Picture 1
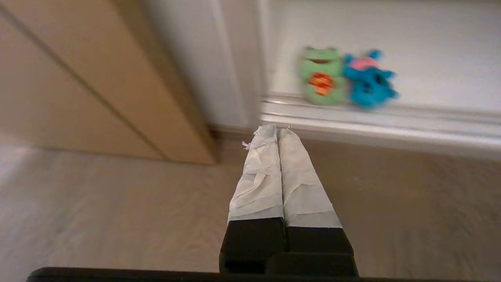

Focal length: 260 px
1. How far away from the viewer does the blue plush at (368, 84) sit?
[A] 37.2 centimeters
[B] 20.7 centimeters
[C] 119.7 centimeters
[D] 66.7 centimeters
[D]
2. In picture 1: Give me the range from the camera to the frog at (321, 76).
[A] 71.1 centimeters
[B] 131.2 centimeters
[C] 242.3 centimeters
[A]
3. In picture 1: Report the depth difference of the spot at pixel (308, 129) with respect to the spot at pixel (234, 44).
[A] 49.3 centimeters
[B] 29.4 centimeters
[B]
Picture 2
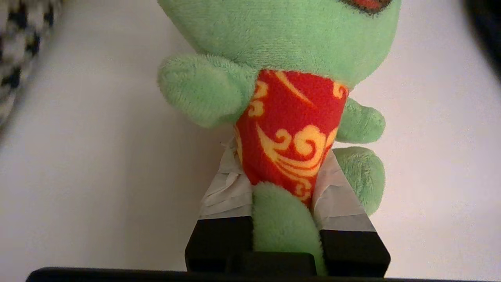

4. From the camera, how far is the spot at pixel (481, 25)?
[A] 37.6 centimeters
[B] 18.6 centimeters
[A]
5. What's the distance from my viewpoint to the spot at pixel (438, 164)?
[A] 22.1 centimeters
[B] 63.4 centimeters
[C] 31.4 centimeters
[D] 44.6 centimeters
[A]
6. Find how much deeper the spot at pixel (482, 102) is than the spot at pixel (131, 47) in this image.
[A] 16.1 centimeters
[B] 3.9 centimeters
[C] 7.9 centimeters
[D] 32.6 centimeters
[C]
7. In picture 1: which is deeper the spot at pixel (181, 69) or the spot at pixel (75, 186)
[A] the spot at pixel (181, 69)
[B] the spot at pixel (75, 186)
[B]
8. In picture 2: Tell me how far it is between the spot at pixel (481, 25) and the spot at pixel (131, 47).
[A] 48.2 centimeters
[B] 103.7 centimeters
[A]
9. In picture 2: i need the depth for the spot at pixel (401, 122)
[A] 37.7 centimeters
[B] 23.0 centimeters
[B]
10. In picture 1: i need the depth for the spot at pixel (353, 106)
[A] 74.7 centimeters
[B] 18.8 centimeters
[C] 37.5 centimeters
[A]
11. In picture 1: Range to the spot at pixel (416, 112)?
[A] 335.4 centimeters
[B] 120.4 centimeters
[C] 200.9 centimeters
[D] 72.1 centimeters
[D]
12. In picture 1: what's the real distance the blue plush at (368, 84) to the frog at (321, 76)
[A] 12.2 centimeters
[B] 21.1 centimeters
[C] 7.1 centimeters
[A]
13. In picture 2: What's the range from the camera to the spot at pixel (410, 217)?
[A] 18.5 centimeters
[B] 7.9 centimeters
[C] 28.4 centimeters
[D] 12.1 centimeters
[A]
